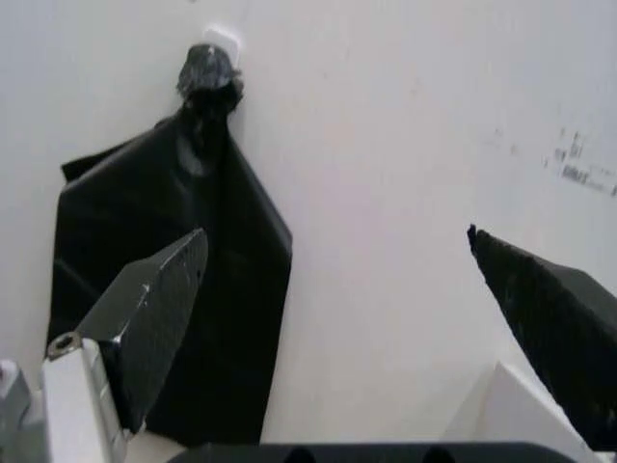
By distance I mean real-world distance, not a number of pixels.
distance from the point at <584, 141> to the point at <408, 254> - 28.7 centimeters.
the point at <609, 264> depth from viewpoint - 47.5 centimeters.
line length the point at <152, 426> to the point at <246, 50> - 41.7 centimeters.
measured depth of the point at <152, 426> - 44.7 centimeters.
